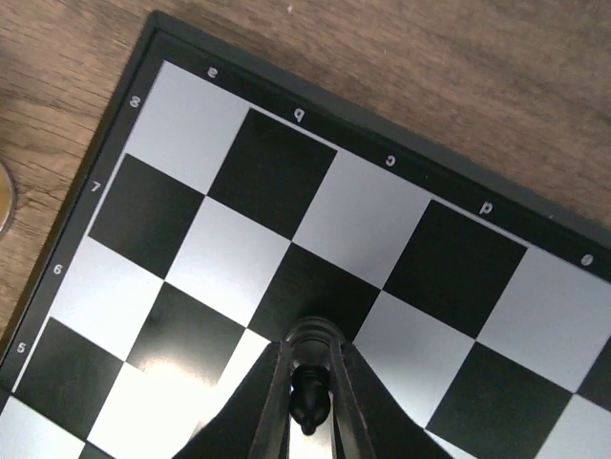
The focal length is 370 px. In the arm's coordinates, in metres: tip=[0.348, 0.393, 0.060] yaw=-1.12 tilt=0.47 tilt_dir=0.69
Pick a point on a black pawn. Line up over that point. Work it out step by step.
Black pawn: at (310, 402)
Going straight down, the gripper lands at: (309, 364)
Gap right in the image ≈ 0.002 m
Gap up in the image ≈ -0.003 m
Image right, in the arm's axes = (cos(yaw), sin(yaw)) = (cos(-1.12), sin(-1.12)) = (0.436, -0.900)
Image up, in the arm's axes = (-sin(yaw), cos(yaw)) = (0.900, 0.436)
Move = gap right · image right + gap up · image up = 0.002 · (0.436, -0.900) + (-0.003) · (0.900, 0.436) = (-0.002, -0.003) m
Target = tip + move = (0.348, 0.393) + (-0.002, -0.003) = (0.346, 0.390) m
Distance to move = √((-0.002)² + (-0.003)²) = 0.004 m
Lined up before moving (within 0.02 m)? 0.004 < 0.02, so yes
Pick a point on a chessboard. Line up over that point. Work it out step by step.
Chessboard: at (241, 205)
Going straight down, the gripper lands at: (309, 364)
Gap right in the image ≈ -0.024 m
Gap up in the image ≈ 0.042 m
Image right, in the arm's axes = (cos(yaw), sin(yaw)) = (cos(-1.12), sin(-1.12)) = (0.436, -0.900)
Image up, in the arm's axes = (-sin(yaw), cos(yaw)) = (0.900, 0.436)
Move = gap right · image right + gap up · image up = -0.024 · (0.436, -0.900) + 0.042 · (0.900, 0.436) = (0.027, 0.040) m
Target = tip + move = (0.348, 0.393) + (0.027, 0.040) = (0.375, 0.433) m
Distance to move = √(0.027² + 0.040²) = 0.048 m
Lined up before moving (within 0.02 m)? 0.048 ≥ 0.02, so no
